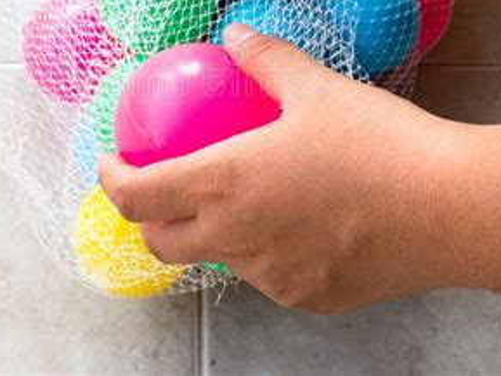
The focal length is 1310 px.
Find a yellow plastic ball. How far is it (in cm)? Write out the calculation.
Pixel: (117, 252)
Edge pixels: (78, 212), (156, 293)
Span in the image = √((156 − 78)² + (293 − 212)²) = 112 px
True span ≈ 5.6 cm
Distance from the camera = focal length × true span / span in the image = 1310 × 5.6 / 112 = 65.5 cm
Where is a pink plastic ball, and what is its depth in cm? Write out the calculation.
Pixel: (188, 104)
Edge pixels: (115, 125), (259, 85)
Span in the image = √((259 − 115)² + (125 − 85)²) = 149 px
True span ≈ 6.6 cm
Distance from the camera = focal length × true span / span in the image = 1310 × 6.6 / 149 = 58.0 cm
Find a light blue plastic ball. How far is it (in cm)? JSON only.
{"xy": [378, 16], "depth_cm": 65.2}
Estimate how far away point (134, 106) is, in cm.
58.7
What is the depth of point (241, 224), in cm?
53.5
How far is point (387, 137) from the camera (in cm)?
52.2
